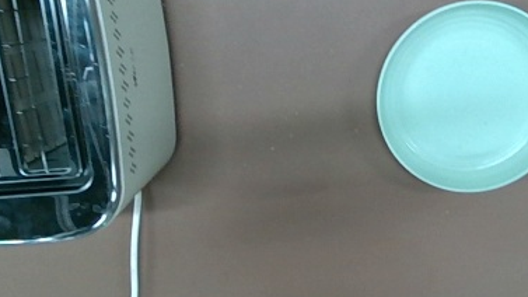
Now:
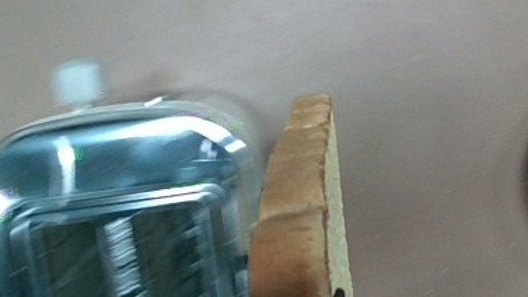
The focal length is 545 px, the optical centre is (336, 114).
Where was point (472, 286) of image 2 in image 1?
[312, 155]
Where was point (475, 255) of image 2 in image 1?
[321, 129]
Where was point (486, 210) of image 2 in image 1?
[340, 94]
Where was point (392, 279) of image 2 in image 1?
[244, 129]
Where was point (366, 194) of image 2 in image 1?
[237, 49]
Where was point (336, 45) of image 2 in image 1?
out of view
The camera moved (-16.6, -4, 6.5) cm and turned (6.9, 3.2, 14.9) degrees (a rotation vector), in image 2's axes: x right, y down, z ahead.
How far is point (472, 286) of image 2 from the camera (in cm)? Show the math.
Same point in image 1: (312, 155)
Lens distortion: small
With the camera's turn undone = (312, 155) rotated by (-6.9, -3.2, -14.9) degrees = (301, 230)
Disparity in x = 301 − 472 = -171 px
Pixels from centre = 301 − 336 = -35 px
Depth = (focal length × move right − pixels from centre × move ahead) ÷ disparity = (545 × (-16.6) − (-35) × 6.5) ÷ (-171) = (-9047 − (-227.5)) ÷ (-171) = -8819.5 ÷ (-171) = 51.6 cm
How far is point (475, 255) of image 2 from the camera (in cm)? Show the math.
Same point in image 1: (321, 129)
Lens distortion: small
With the camera's turn undone = (321, 129) rotated by (-6.9, -3.2, -14.9) degrees = (303, 202)
Disparity in x = 303 − 475 = -172 px
Pixels from centre = 303 − 336 = -33 px
Depth = (focal length × move right − pixels from centre × move ahead) ÷ disparity = (545 × (-16.6) − (-33) × 6.5) ÷ (-172) = (-9047 − (-214.5)) ÷ (-172) = -8832.5 ÷ (-172) = 51.4 cm
